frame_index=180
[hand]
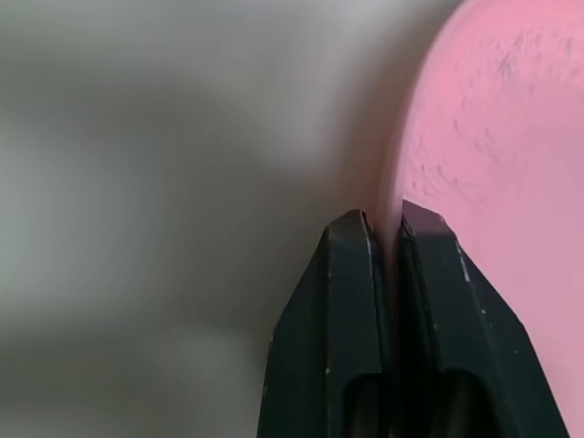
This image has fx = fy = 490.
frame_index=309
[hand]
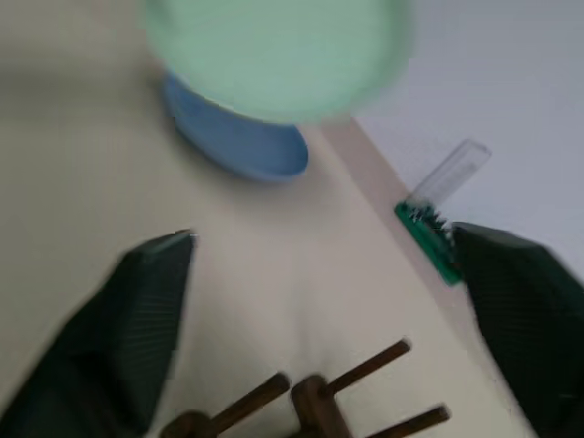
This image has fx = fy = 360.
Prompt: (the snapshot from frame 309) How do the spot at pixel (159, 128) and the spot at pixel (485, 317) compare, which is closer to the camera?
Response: the spot at pixel (485, 317)

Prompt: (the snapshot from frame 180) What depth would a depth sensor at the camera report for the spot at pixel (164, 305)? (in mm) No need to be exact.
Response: 90 millimetres

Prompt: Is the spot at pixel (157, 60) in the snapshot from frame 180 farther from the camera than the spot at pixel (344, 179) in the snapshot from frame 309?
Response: no

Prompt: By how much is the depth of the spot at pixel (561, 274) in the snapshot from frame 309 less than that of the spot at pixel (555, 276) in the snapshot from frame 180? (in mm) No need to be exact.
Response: 63 millimetres

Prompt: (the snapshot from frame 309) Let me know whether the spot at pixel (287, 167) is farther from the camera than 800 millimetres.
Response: no

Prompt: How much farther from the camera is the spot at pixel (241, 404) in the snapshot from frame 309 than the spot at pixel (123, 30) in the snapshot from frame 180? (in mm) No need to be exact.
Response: 54 millimetres

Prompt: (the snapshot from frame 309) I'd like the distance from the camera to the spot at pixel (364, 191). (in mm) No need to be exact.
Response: 572 millimetres

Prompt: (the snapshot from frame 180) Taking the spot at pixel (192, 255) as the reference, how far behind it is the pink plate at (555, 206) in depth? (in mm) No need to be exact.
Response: 42 millimetres

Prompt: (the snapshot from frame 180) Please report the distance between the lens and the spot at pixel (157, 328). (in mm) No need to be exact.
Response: 89 millimetres

